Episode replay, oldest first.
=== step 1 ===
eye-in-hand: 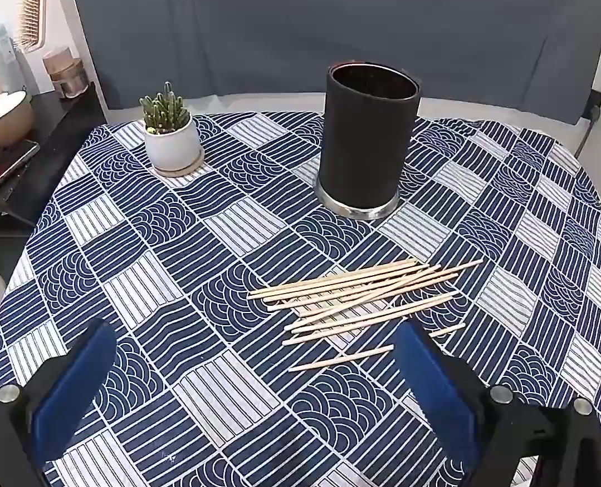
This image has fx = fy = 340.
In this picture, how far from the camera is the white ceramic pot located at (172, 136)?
That's 0.410 metres.
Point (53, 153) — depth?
Around 0.440 metres.
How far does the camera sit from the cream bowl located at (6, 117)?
Around 0.367 metres.
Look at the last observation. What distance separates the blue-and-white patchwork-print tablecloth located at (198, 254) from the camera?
Roughly 0.380 metres from the viewpoint.
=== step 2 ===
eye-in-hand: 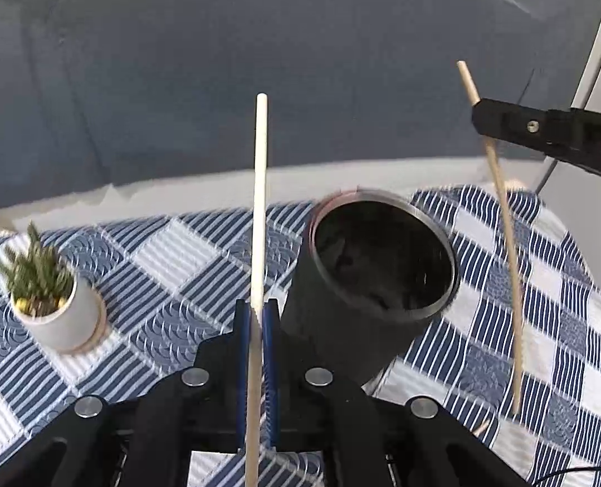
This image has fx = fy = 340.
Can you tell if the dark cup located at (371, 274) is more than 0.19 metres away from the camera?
yes
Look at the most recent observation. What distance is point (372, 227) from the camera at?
The depth is 0.251 metres.
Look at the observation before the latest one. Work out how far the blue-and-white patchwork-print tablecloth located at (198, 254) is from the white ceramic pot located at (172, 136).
About 0.164 metres apart.
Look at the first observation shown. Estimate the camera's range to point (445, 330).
Somewhere near 0.330 metres.
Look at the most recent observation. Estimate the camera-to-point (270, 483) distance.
Roughly 0.238 metres from the viewpoint.
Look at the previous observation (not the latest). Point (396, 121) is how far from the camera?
Estimated at 0.328 metres.
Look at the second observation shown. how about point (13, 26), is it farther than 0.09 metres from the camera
yes
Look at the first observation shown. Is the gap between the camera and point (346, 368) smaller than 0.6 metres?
yes
